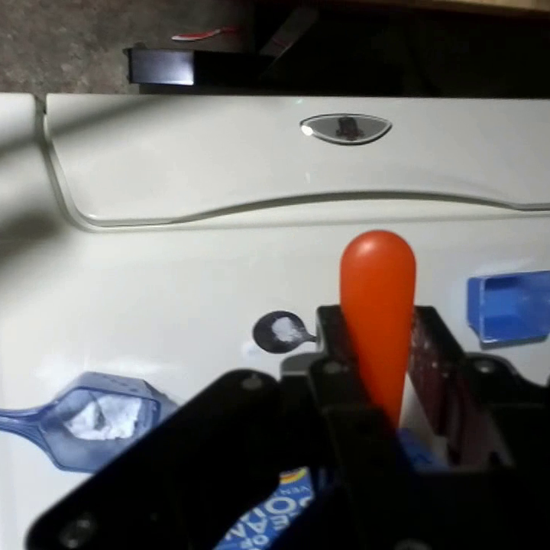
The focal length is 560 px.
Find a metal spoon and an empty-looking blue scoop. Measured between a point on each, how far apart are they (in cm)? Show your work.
Metal spoon: pixel (279, 331), depth ≈ 51.1 cm
Empty-looking blue scoop: pixel (509, 308), depth ≈ 55.5 cm
Gap in the image plane ≈ 22.8 cm
Depth gap = 55.5 - 51.1 = 4.4 cm
Straight-line distance = √(gap in the image plane² + depth gap²) = √(22.8² + 4.4²) = 23.2 cm
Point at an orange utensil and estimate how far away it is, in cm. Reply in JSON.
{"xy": [378, 282], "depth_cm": 15.5}
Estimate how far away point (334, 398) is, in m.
0.12
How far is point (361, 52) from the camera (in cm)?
138.3
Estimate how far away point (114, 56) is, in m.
1.22
